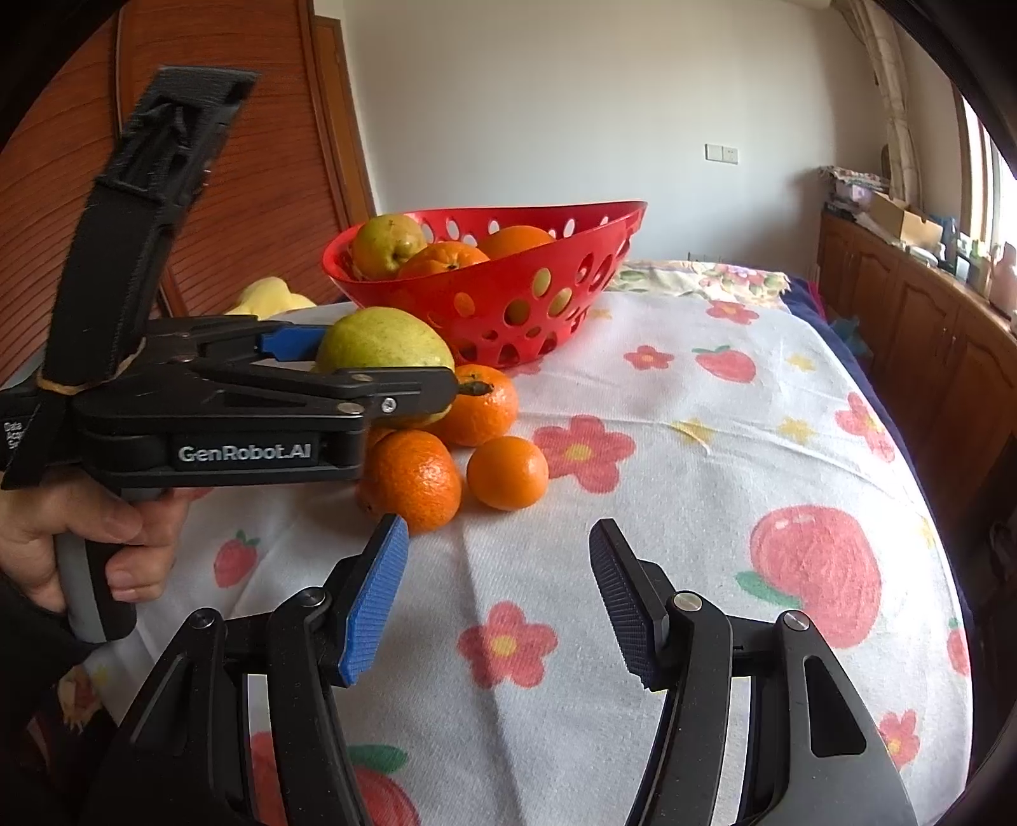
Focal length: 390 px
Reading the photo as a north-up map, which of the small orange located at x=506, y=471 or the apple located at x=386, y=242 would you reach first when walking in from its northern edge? The apple
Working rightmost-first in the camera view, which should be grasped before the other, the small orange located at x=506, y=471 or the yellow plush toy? The small orange
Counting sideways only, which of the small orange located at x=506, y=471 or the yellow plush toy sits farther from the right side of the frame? The yellow plush toy
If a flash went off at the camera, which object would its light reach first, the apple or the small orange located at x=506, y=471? The small orange
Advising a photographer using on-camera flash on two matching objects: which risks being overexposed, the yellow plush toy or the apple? The apple
